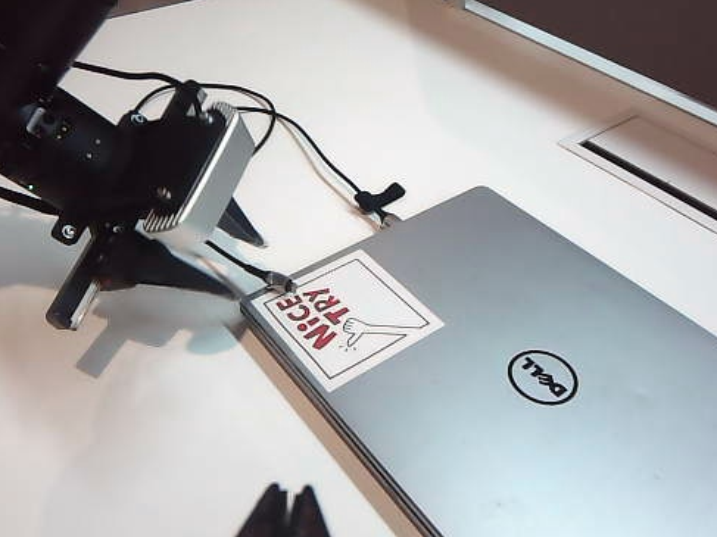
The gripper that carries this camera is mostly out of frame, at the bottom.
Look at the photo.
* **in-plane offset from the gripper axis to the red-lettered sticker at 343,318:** 0.005 m to the left and 0.176 m down
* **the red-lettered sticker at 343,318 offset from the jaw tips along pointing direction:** 0.280 m
